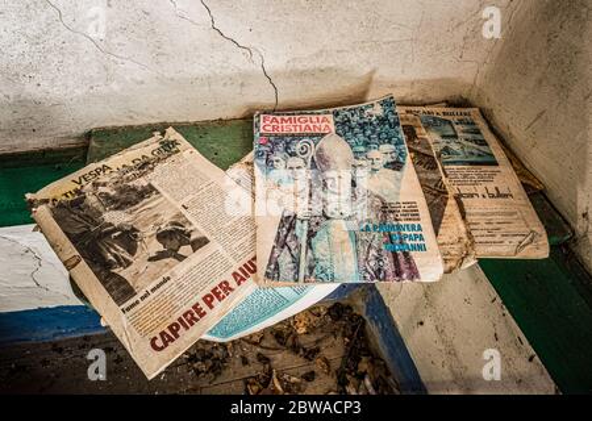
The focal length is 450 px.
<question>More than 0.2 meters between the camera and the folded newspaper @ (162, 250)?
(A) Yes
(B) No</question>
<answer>A</answer>
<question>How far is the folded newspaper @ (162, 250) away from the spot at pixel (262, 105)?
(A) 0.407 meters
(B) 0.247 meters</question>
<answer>B</answer>
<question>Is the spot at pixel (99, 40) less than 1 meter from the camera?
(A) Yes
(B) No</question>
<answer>A</answer>
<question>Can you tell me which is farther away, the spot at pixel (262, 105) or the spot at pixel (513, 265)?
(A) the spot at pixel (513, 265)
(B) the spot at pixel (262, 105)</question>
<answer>B</answer>
